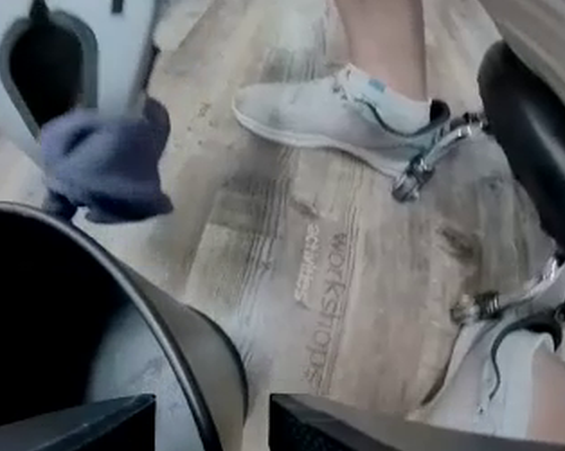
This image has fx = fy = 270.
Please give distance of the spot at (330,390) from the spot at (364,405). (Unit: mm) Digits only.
47
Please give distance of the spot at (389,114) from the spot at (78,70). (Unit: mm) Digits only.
328
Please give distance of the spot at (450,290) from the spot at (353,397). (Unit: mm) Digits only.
198
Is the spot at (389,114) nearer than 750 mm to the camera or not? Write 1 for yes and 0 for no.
1
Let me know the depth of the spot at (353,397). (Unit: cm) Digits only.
28.4
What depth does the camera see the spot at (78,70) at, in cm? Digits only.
11.8
